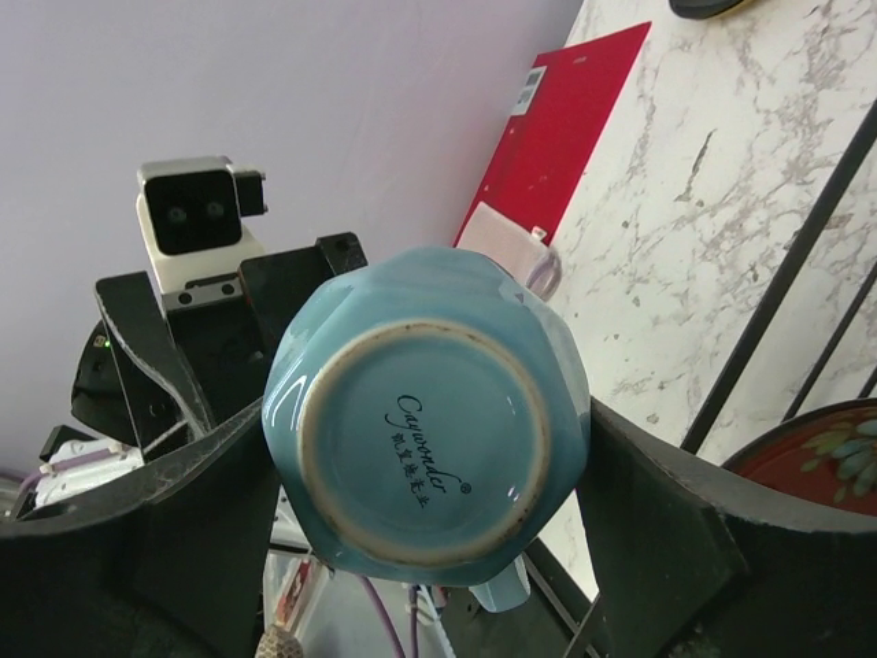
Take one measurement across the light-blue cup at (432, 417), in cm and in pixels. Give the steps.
Physical span ≈ 6.5 cm
Endpoints: (270, 373), (586, 459)
Apparent span = √((586 − 270)² + (459 − 373)²) = 327 px
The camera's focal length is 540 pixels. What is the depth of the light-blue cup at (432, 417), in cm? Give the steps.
Depth = focal length × physical span ÷ apparent span = 540 × 6.5 ÷ 327 = 10.7 cm
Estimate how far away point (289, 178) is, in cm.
71.7
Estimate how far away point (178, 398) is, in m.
0.185
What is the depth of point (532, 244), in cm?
60.0
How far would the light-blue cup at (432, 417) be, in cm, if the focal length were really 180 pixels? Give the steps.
Depth = focal length × physical span ÷ apparent span = 180 × 6.5 ÷ 327 = 3.6 cm
